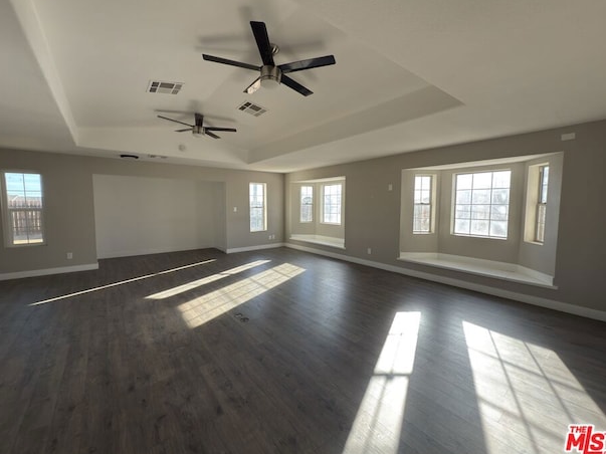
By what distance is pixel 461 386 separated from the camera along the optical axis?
2182 mm

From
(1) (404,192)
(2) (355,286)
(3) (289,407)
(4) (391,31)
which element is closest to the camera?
(4) (391,31)

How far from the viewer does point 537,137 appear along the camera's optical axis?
3753 millimetres

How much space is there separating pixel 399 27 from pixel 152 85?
3.23 m

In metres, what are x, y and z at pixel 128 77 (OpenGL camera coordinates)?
(-2.16, 1.84, -3.05)

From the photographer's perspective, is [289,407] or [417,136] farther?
[417,136]

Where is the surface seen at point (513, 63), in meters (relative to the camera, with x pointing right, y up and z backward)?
(1.64, 1.28, -2.00)

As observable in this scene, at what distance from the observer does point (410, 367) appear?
2.43 meters

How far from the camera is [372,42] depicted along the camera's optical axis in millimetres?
1751

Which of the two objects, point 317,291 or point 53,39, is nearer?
point 53,39

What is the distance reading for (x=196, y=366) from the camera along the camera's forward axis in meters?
2.41

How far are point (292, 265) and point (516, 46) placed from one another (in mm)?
5242

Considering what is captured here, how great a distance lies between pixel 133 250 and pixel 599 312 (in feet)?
31.4

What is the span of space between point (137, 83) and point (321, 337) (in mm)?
3928

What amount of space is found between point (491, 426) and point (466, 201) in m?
4.75

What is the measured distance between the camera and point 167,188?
773 cm

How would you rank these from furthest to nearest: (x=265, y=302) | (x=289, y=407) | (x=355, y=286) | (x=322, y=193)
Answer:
1. (x=322, y=193)
2. (x=355, y=286)
3. (x=265, y=302)
4. (x=289, y=407)

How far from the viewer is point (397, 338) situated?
9.57ft

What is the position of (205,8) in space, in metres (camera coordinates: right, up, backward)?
(-0.83, 1.85, -2.10)

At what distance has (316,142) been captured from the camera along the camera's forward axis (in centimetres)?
470

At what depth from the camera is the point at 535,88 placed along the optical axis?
243 cm

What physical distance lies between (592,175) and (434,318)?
2.76m

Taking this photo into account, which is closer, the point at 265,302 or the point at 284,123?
the point at 265,302
